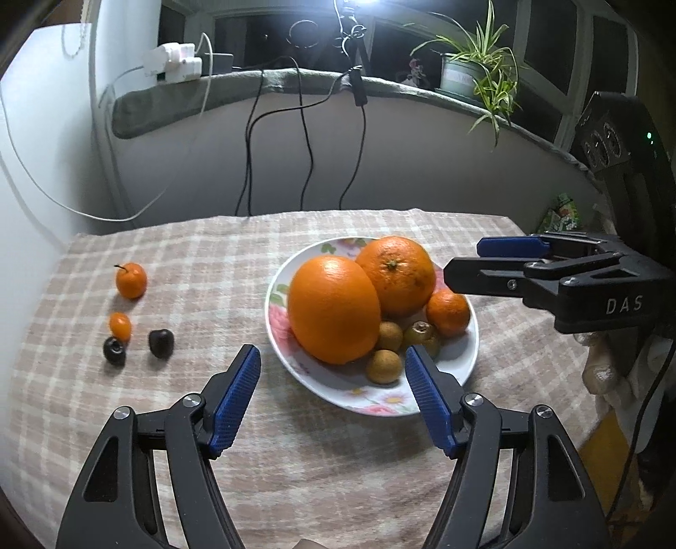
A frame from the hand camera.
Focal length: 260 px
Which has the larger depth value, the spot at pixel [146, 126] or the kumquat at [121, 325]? The spot at pixel [146, 126] is further away.
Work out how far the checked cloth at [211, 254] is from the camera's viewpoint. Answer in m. It's roughly 0.271 metres from the lens.
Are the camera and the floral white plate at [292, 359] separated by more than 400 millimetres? No.
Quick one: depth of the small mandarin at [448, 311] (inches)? Close to 7.1 inches.
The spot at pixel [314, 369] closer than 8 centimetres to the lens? No.
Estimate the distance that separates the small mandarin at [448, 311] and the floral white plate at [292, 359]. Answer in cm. About 11.8 centimetres apart.
